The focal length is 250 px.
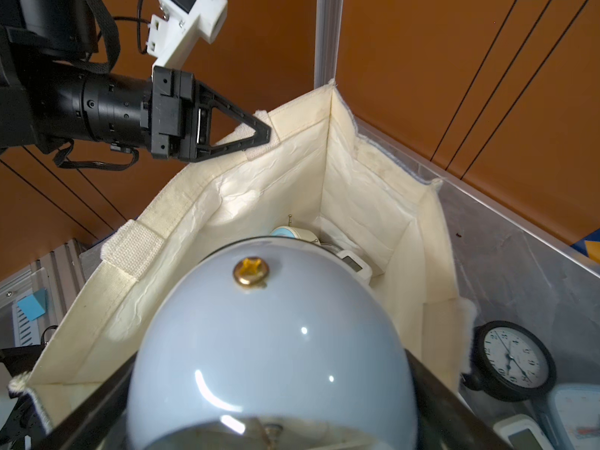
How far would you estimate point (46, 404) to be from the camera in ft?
0.432

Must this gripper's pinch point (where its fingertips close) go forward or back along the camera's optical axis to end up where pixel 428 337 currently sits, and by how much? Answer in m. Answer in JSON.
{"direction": "forward", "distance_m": 0.085}

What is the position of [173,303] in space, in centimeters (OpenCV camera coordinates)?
(-3.8, 2.2, 7.2)

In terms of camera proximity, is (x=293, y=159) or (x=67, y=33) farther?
(x=293, y=159)

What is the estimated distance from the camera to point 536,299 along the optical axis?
17.50 inches

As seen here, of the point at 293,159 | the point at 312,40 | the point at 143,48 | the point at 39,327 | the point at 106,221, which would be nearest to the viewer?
the point at 143,48

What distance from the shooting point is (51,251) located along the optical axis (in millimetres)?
479

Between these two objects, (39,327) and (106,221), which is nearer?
(39,327)

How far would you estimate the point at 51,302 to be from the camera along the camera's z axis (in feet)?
1.398

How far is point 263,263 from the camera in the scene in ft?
0.237

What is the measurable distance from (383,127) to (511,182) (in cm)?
28.8

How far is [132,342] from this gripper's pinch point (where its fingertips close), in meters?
0.169

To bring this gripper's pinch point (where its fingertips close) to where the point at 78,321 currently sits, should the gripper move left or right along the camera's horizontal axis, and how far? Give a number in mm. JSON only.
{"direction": "left", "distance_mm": 141}

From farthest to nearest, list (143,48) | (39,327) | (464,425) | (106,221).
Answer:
(106,221)
(39,327)
(143,48)
(464,425)

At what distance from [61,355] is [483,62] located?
0.651 meters

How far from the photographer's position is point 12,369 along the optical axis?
0.811 feet

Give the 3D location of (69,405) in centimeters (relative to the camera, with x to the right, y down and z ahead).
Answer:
(-14.6, 10.7, 14.6)

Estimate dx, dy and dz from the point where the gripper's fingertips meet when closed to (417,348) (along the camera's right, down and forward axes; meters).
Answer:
(0.094, 0.034, 0.099)

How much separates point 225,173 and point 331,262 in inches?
8.15

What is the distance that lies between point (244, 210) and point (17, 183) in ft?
1.392

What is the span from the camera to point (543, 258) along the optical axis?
480 millimetres

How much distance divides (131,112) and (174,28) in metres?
0.078

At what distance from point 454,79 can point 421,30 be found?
10.6 cm

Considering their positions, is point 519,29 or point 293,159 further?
point 519,29

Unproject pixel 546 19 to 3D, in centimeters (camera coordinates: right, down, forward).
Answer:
(33.6, -26.4, 38.3)

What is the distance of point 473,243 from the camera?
0.496 meters

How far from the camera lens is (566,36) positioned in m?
0.379
